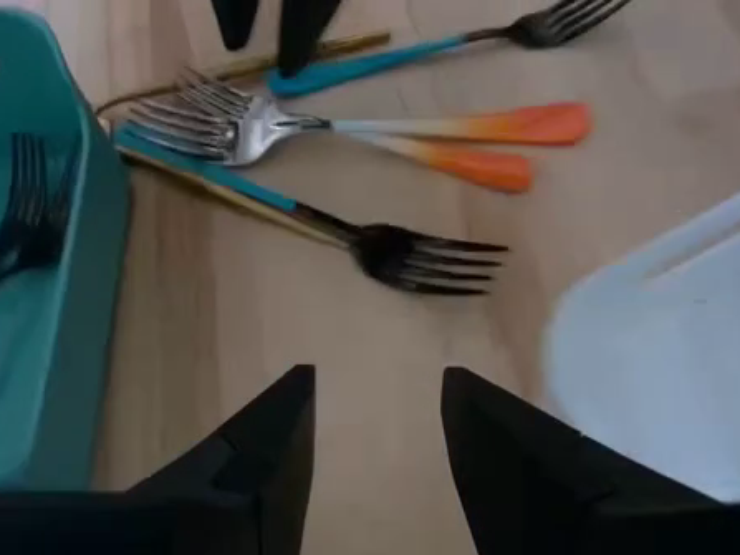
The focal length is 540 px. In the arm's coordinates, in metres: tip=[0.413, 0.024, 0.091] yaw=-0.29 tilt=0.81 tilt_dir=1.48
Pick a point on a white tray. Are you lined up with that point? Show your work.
White tray: pixel (706, 342)
Spot straight below the gripper: (424, 466)
Error right in the image ≈ 0.104 m
Error up in the image ≈ 0.039 m
Image right, in the arm's axes = (cos(yaw), sin(yaw)) = (cos(-0.29), sin(-0.29)) = (0.958, -0.286)
Image up, in the arm's axes = (-sin(yaw), cos(yaw)) = (0.286, 0.958)
Move = error right × image right + error up × image up = 0.104 × (0.958, -0.286) + 0.039 × (0.286, 0.958) = (0.111, 0.008) m
New position = tip + move = (0.413, 0.024) + (0.111, 0.008) = (0.524, 0.032) m
Distance to move = √(0.111² + 0.008²) = 0.111 m
Lined up (within 0.02 m)? 0.111 ≥ 0.02, so no
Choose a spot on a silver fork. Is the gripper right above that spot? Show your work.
Silver fork: pixel (230, 123)
Spot straight below the gripper: (424, 466)
Error right in the image ≈ -0.081 m
Error up in the image ≈ 0.163 m
Image right, in the arm's axes = (cos(yaw), sin(yaw)) = (cos(-0.29), sin(-0.29)) = (0.958, -0.286)
Image up, in the arm's axes = (-sin(yaw), cos(yaw)) = (0.286, 0.958)
Move = error right × image right + error up × image up = -0.081 × (0.958, -0.286) + 0.163 × (0.286, 0.958) = (-0.031, 0.179) m
New position = tip + move = (0.413, 0.024) + (-0.031, 0.179) = (0.382, 0.203) m
Distance to move = √((-0.031)² + 0.179²) = 0.182 m
Lined up (within 0.02 m)? 0.182 ≥ 0.02, so no
